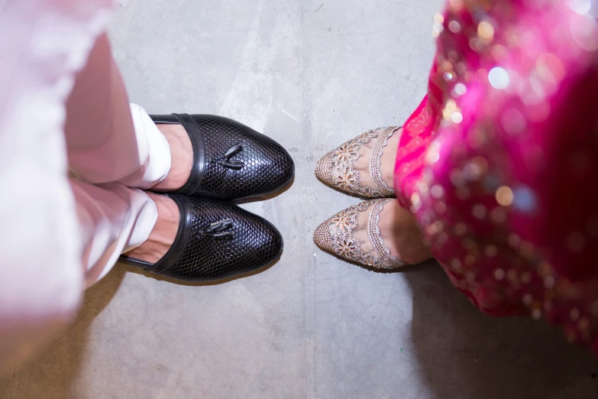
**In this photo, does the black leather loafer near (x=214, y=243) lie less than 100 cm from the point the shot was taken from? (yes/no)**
Yes

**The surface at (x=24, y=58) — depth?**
About 35.8 cm

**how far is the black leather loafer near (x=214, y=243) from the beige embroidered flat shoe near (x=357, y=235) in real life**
About 18.2 cm

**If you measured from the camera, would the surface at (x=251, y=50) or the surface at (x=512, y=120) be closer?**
The surface at (x=512, y=120)

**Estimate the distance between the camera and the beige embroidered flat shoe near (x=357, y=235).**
About 68.6 cm

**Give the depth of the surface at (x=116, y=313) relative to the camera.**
About 74.2 cm

